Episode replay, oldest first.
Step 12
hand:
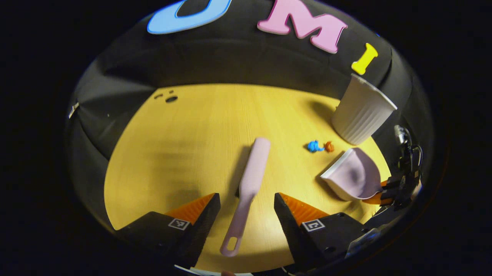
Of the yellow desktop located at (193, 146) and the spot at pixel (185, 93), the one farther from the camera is the spot at pixel (185, 93).
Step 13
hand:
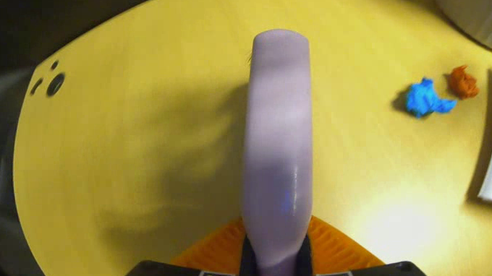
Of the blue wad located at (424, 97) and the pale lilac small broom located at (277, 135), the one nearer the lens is the pale lilac small broom.
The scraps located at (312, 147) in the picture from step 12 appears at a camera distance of 28.0 cm.
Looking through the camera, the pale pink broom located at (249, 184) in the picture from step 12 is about 16.6 cm away.
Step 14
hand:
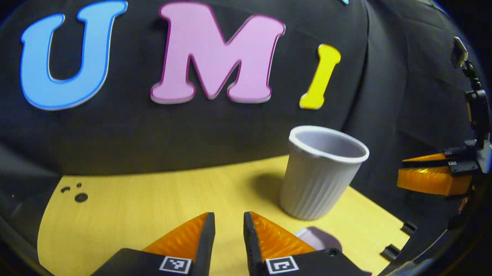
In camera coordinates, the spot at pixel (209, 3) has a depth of 21.4 cm.
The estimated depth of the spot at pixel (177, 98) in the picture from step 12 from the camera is 37.1 cm.
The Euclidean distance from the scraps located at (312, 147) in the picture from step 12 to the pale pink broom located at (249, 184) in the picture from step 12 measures 20.7 cm.
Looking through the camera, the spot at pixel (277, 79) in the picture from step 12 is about 43.7 cm away.
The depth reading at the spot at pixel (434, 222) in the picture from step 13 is 13.4 cm.
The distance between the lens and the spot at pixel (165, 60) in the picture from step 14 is 23.3 cm.
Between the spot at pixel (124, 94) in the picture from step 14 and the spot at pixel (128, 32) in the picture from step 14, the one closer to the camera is the spot at pixel (128, 32) in the picture from step 14.
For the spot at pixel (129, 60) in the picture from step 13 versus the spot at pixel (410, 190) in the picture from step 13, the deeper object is the spot at pixel (129, 60) in the picture from step 13.
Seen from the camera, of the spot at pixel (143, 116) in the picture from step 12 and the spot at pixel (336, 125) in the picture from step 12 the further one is the spot at pixel (336, 125) in the picture from step 12.
